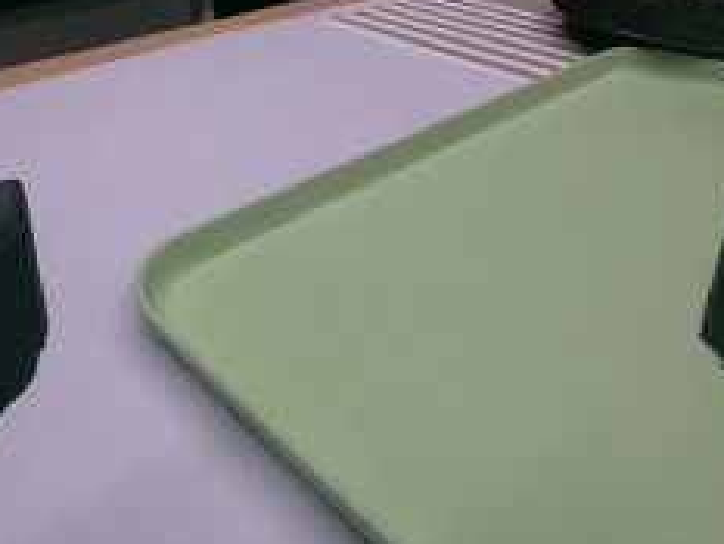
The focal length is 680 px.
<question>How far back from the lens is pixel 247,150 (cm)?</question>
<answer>About 35 cm.</answer>
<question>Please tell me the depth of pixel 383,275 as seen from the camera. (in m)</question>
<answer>About 0.26 m.</answer>
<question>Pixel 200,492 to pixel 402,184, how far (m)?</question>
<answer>About 0.17 m.</answer>
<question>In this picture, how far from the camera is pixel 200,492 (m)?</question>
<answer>About 0.18 m.</answer>
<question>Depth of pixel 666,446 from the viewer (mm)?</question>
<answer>About 197 mm.</answer>
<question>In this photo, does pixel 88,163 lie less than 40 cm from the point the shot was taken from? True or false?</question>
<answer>True.</answer>
